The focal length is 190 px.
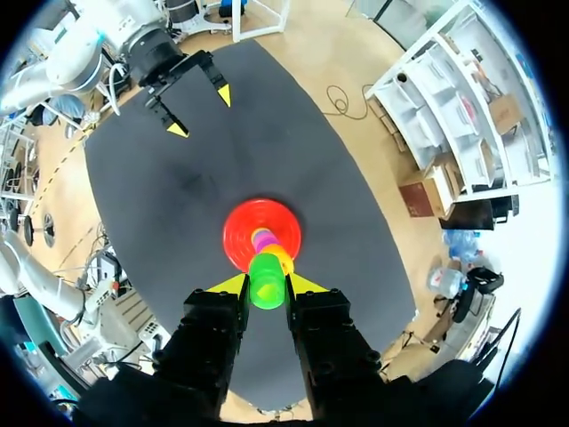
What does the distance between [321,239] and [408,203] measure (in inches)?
51.12

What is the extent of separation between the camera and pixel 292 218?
1.335 feet

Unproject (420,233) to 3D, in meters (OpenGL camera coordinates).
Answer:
(1.330, -0.234, -1.324)

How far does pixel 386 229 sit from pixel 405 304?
0.998ft

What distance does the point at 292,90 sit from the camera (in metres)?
0.440

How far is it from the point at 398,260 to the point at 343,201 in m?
0.269

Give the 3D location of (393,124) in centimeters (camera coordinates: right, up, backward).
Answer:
(104.4, 72.6, -128.7)

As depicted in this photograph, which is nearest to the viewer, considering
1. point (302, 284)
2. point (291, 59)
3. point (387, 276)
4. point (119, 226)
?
point (302, 284)

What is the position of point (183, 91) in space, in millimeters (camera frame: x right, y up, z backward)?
(-250, 323, -403)

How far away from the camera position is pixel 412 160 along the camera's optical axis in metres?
1.341

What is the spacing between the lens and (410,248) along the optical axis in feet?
4.274

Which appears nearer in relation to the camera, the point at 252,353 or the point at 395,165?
the point at 252,353

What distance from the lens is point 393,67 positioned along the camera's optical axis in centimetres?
88.3

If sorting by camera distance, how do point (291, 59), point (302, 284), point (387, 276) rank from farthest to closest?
1. point (291, 59)
2. point (387, 276)
3. point (302, 284)

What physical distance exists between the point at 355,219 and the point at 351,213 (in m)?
0.017

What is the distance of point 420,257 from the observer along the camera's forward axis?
4.327 feet

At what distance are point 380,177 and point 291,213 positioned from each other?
3.958ft

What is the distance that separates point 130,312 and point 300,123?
0.847 meters

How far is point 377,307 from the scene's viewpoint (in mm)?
448

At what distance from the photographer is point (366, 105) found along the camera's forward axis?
131.2 cm

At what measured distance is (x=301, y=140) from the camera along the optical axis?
436 millimetres

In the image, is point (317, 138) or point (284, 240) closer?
point (284, 240)

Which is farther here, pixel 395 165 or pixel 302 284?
pixel 395 165
